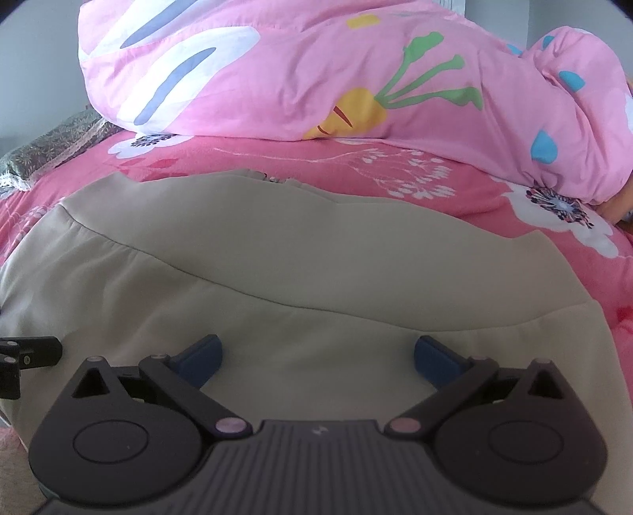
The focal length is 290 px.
Of the spot at pixel <188, 302> and the spot at pixel <141, 187>, nearest the camera position is the spot at pixel <188, 302>.
Of the spot at pixel <190, 181> and the spot at pixel <314, 410>, nearest the camera position is the spot at pixel <314, 410>.
Of the spot at pixel <393, 336> and the spot at pixel <141, 258>, nearest the camera position is the spot at pixel <393, 336>.
Relative to the camera, the spot at pixel <412, 223> sits at a depth of 176 mm.
